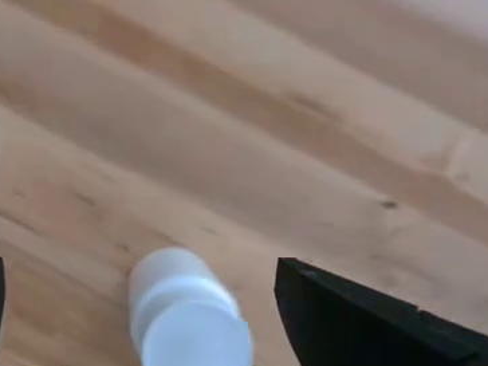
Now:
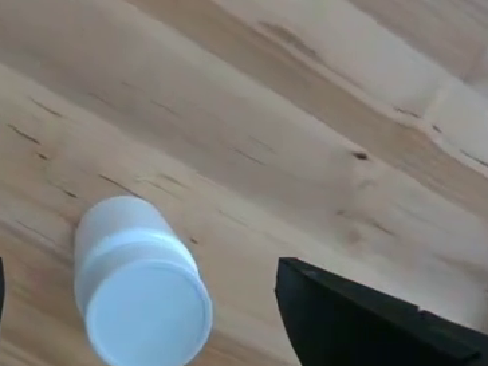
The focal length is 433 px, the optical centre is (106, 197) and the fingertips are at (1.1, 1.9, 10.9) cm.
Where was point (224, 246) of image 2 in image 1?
[262, 290]
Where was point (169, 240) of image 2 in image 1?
[212, 285]
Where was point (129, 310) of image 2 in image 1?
[178, 344]
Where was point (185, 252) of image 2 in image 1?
[227, 296]
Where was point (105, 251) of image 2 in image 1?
[155, 294]
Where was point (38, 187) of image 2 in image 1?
[95, 241]
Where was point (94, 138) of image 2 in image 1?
[143, 199]
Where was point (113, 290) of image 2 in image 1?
[163, 326]
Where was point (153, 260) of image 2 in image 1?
[197, 300]
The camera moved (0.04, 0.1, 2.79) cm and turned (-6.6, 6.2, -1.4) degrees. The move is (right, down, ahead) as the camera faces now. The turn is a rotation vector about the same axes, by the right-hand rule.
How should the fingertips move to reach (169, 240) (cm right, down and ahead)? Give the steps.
Match in image 1: (212, 285)
Lens distortion: small
Without the rotation = (212, 285) rotated by (6.6, -6.2, 1.4) degrees = (161, 235)
Shift in x = 161 - 169 = -8 px, too small to triangulate
Depth ≈ 13.7 cm
Right of the camera = (x - centre x) × depth / focal length = (169 - 106) × 13.7 / 433 = 2.0 cm
Down from the camera = (y - centre y) × depth / focal length = (240 - 197) × 13.7 / 433 = 1.4 cm
Offset = (right, down, depth) - fingertips = (2.0, 1.4, 13.7) - (1.1, 1.9, 10.9) = (0.9, -0.5, 2.8) cm
Would the fingertips close on that exact spot? no
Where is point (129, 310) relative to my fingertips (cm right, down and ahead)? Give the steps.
Match in image 1: (178, 344)
Lens distortion: small
Without the rotation = (178, 344) rotated by (6.6, -6.2, 1.4) degrees = (126, 290)
Shift in y = 290 - 310 = -20 px
Pixels from centre = 290 - 197 = 93 px
Depth = (focal length × move down - pixels from centre × move ahead) / shift = (433 × 0.1 - 93 × 2.79) / (-20) = (43.3 - 259.47) / (-20) = -216.17 / (-20) = 10.8 cm
Right of the camera = (x - centre x) × depth / focal length = (129 - 106) × 10.8 / 433 = 0.6 cm
Down from the camera = (y - centre y) × depth / focal length = (310 - 197) × 10.8 / 433 = 2.8 cm
Offset = (right, down, depth) - fingertips = (0.6, 2.8, 10.8) - (1.1, 1.9, 10.9) = (-0.5, 0.9, -0.1) cm
Would the fingertips close on that exact spot? yes
